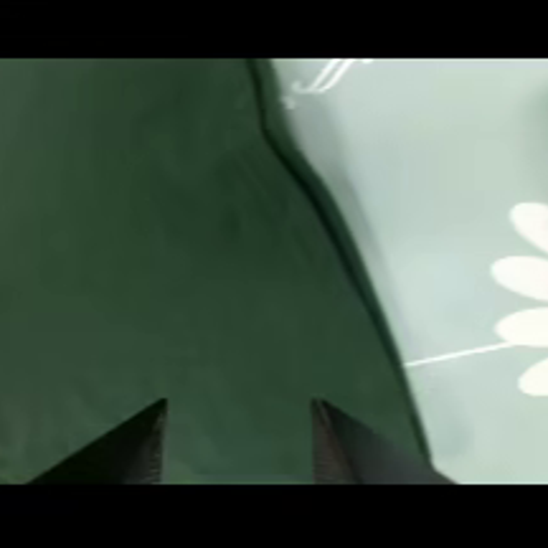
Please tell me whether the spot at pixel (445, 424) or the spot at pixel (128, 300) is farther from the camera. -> the spot at pixel (128, 300)
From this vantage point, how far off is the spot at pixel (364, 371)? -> 25.5 centimeters
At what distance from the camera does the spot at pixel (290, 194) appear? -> 25.2 centimeters
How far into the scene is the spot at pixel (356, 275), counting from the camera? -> 24.6 centimeters
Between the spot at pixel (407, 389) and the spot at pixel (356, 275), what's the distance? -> 5.3 centimeters
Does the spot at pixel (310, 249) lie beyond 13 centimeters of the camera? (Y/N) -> Y
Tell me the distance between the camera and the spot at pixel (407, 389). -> 24.7 centimeters
